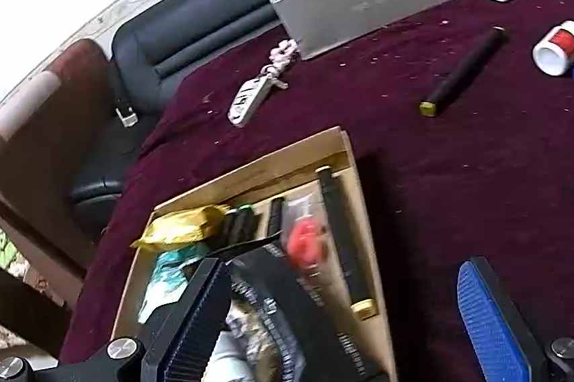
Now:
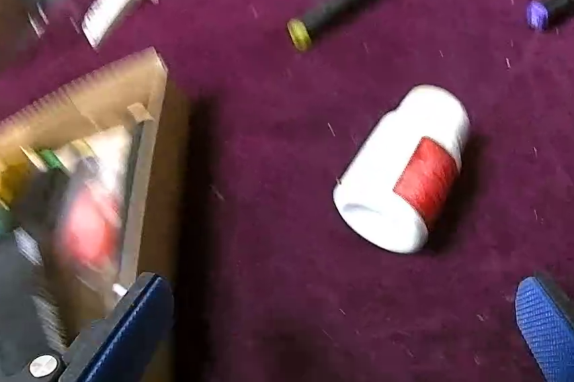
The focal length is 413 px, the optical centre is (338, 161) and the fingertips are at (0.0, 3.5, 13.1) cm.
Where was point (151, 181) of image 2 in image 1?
[366, 204]
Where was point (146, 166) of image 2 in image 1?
[358, 197]
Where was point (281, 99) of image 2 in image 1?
[425, 150]
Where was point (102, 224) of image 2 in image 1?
[315, 243]
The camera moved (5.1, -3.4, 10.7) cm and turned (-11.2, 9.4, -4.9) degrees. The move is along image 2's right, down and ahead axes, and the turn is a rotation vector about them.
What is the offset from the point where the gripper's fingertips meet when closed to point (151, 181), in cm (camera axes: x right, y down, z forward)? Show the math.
Same point in image 1: (366, 204)
Lens distortion: too large to triangulate
Depth ≈ 16.0 cm
Right of the camera ≈ -7.8 cm
Down from the camera ≈ 0.8 cm
Offset = (right, down, depth) - fingertips = (-7.8, 0.8, 16.0) - (0.0, 3.5, 13.1) = (-7.8, -2.7, 2.9) cm
Would the fingertips close on that exact spot? no
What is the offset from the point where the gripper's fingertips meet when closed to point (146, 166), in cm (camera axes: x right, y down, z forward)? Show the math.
Same point in image 1: (358, 197)
Lens distortion: too large to triangulate
Depth ≈ 16.3 cm
Right of the camera ≈ -8.2 cm
Down from the camera ≈ 0.2 cm
Offset = (right, down, depth) - fingertips = (-8.2, 0.2, 16.3) - (0.0, 3.5, 13.1) = (-8.2, -3.3, 3.2) cm
Would the fingertips close on that exact spot? no
